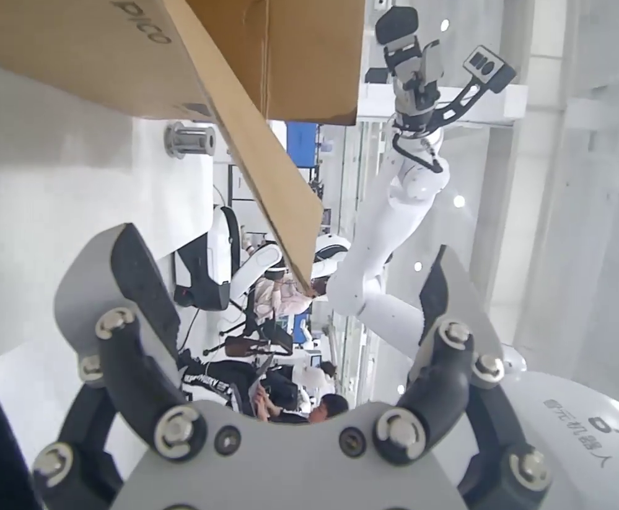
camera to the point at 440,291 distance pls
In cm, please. 10
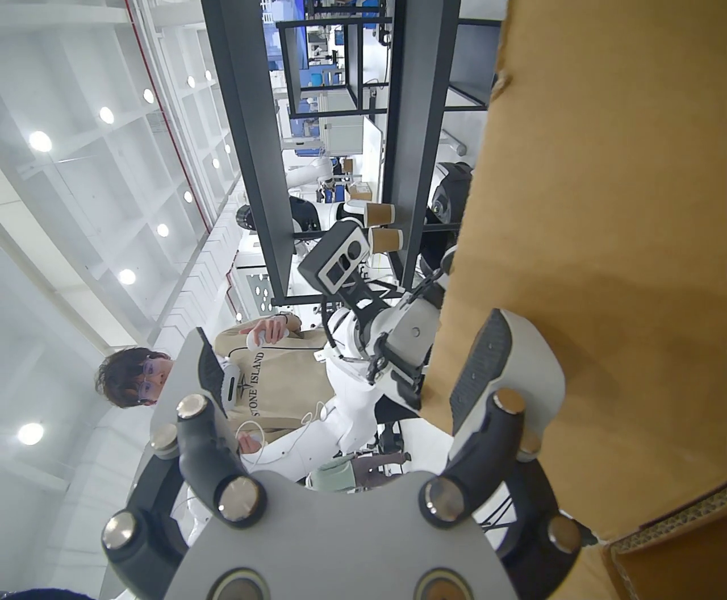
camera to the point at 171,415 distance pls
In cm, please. 8
